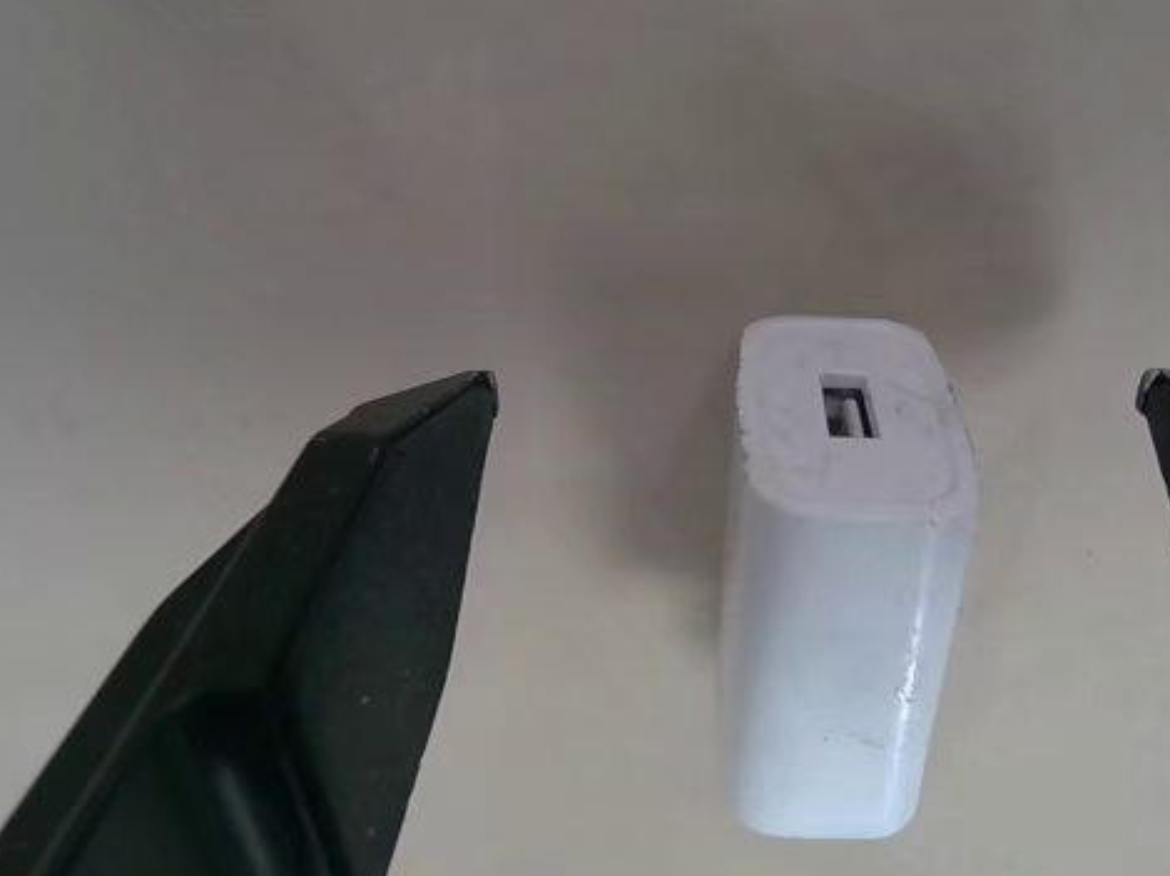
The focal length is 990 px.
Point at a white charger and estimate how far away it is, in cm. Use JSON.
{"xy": [842, 581], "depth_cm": 8.8}
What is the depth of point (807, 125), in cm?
9.9
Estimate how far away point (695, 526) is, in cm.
12.3
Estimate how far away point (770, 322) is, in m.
0.105
